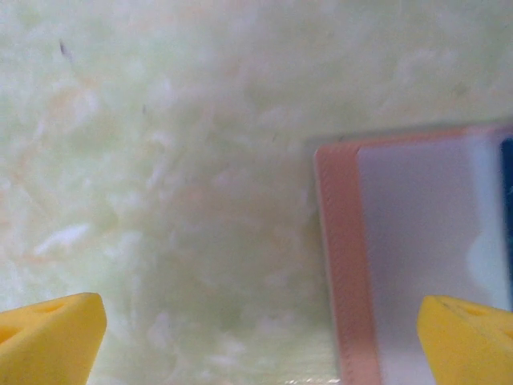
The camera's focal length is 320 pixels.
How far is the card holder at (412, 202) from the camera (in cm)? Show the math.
Real size: about 7.0 cm
Edges: (327, 269), (507, 249)
Apparent size = sqrt((507 - 327)^2 + (269 - 249)^2) = 181 px
Depth = focal length * real size / apparent size = 320 * 7.0 / 181 = 12.4 cm
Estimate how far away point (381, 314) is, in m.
0.13
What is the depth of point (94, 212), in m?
0.14
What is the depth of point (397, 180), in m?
0.13
